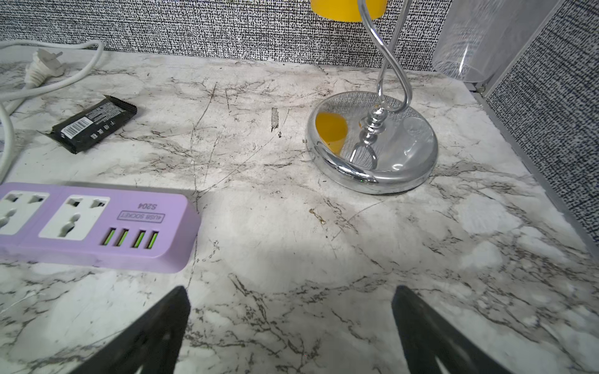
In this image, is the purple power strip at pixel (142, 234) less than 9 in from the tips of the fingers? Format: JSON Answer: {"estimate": true}
